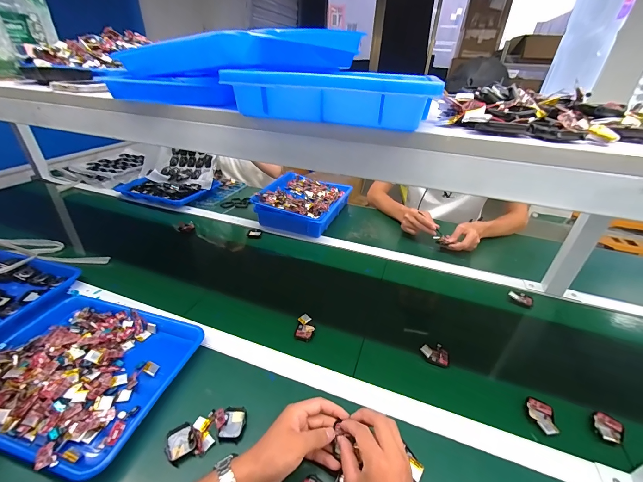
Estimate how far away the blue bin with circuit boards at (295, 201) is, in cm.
104.3
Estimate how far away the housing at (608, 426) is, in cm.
45.1
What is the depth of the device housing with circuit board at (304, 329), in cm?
59.9
